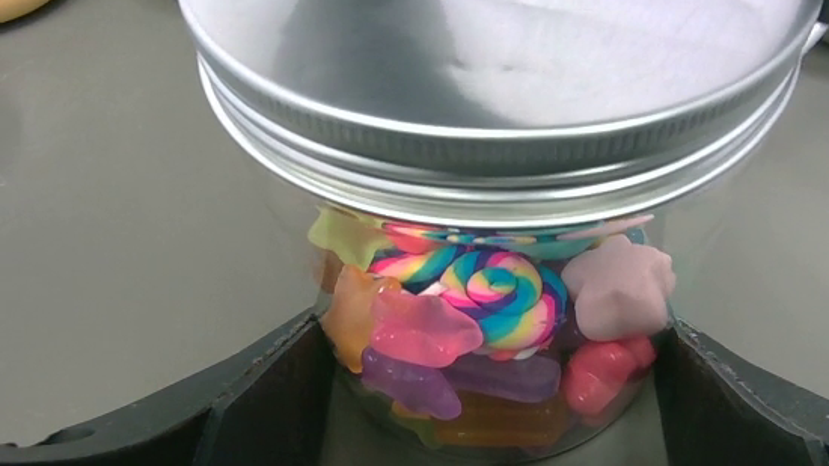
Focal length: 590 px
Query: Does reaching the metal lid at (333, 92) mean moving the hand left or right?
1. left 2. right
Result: 1. left
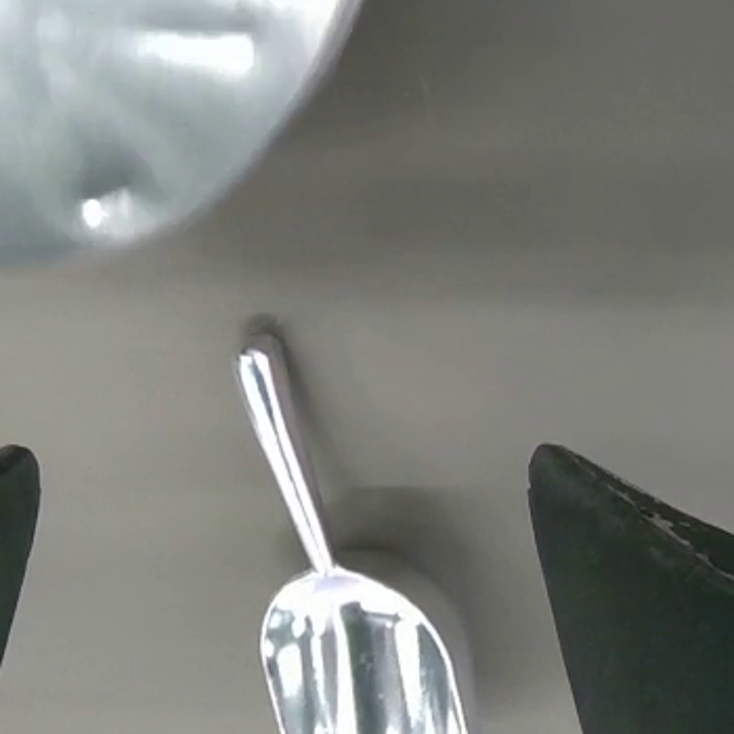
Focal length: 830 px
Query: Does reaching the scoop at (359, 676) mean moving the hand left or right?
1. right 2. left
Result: 1. right
